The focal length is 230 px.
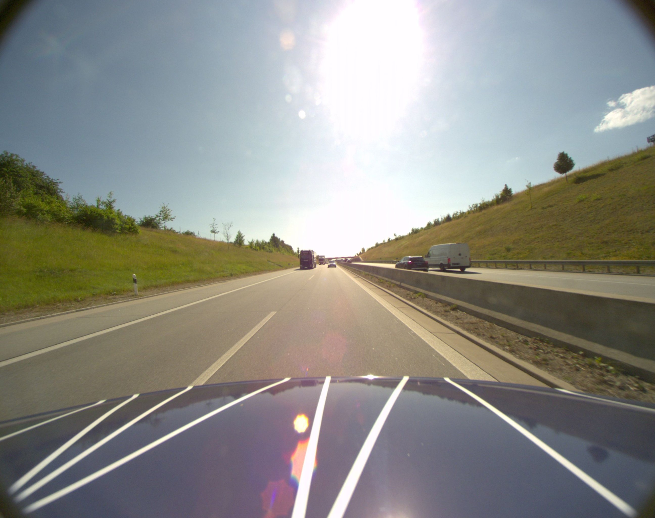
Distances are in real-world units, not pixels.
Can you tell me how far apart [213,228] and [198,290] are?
37918 mm

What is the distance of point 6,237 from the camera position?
12420 mm

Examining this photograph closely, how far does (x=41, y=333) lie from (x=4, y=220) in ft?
48.2

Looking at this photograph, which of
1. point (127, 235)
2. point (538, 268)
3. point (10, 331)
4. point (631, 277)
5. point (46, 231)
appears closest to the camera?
point (10, 331)

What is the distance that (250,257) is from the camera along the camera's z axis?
42.3 metres

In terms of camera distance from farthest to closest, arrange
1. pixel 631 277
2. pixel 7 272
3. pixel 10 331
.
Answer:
1. pixel 631 277
2. pixel 7 272
3. pixel 10 331

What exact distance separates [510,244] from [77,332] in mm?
36008

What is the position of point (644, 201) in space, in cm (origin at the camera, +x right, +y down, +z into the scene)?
(2859, -546, 2081)

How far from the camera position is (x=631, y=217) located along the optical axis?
1945 cm

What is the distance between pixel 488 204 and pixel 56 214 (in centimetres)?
8188

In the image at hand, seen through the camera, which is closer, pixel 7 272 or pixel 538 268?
pixel 7 272

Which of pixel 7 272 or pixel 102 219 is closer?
pixel 7 272

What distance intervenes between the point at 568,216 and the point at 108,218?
48.6 meters

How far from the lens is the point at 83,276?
11.8 meters

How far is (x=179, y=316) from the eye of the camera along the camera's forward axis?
7.47 meters

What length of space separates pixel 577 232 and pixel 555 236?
6.12ft

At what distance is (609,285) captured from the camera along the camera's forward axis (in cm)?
971

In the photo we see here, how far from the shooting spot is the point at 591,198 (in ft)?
92.9

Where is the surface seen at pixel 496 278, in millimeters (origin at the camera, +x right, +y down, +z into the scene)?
(10443, 1028, 14301)

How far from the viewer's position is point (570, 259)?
706 inches

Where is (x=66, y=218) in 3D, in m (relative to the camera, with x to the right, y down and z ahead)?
(-19.31, -3.13, 16.93)

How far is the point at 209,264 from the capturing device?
25.9 meters

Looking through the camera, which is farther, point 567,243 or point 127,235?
point 127,235
